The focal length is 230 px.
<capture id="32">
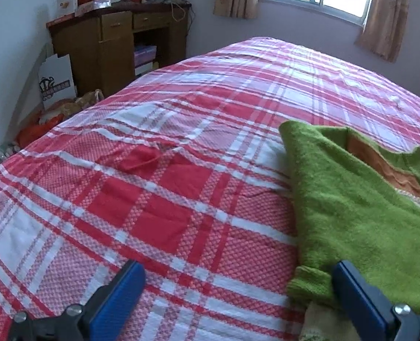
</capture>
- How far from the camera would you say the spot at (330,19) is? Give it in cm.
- The spot at (330,19) sits 140 cm from the camera.
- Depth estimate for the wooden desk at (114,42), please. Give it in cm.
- The wooden desk at (114,42) is at a depth of 117 cm.
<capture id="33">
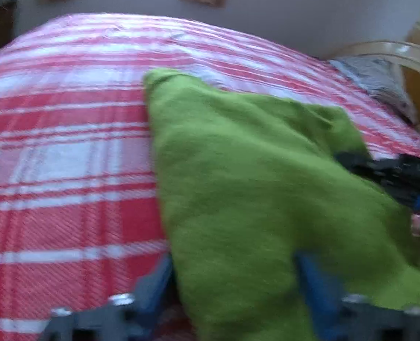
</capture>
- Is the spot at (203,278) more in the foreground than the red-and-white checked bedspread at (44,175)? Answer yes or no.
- yes
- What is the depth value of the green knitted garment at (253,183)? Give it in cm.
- The depth at the green knitted garment at (253,183) is 12 cm.
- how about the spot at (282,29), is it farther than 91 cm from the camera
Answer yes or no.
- yes
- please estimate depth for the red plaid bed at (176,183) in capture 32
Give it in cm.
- Measured from the camera, the red plaid bed at (176,183) in capture 32 is 16 cm away.
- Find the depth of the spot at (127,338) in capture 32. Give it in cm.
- The camera sees the spot at (127,338) in capture 32 at a depth of 8 cm.
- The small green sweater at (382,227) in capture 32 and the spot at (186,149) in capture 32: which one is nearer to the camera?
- Of the spot at (186,149) in capture 32 and the small green sweater at (382,227) in capture 32, the one nearer the lens is the small green sweater at (382,227) in capture 32.
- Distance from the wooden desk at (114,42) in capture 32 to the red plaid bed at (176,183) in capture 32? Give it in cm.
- The distance of the red plaid bed at (176,183) in capture 32 from the wooden desk at (114,42) in capture 32 is about 143 cm.
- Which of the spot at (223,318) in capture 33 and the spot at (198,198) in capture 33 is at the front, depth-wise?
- Of the spot at (223,318) in capture 33 and the spot at (198,198) in capture 33, the lower depth value goes to the spot at (223,318) in capture 33.
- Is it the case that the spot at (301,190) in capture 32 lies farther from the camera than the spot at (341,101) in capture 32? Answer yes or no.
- no
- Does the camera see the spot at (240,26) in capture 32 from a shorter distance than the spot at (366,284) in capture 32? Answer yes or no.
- no
